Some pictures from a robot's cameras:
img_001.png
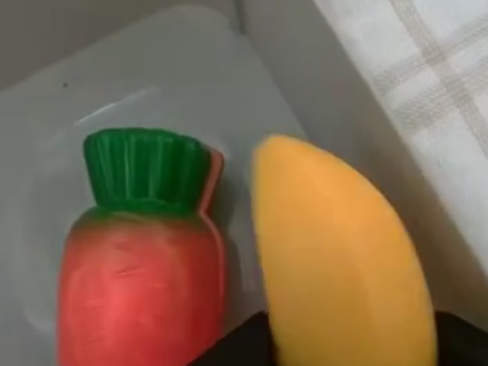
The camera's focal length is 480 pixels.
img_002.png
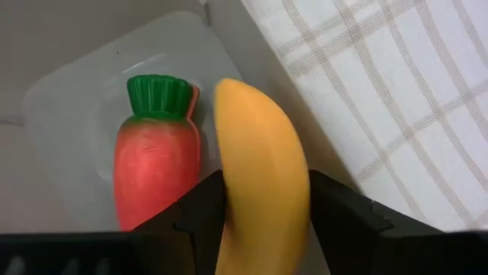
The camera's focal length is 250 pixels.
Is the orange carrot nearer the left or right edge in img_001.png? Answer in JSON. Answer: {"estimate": "left"}
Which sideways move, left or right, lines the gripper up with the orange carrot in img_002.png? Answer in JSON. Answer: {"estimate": "left"}
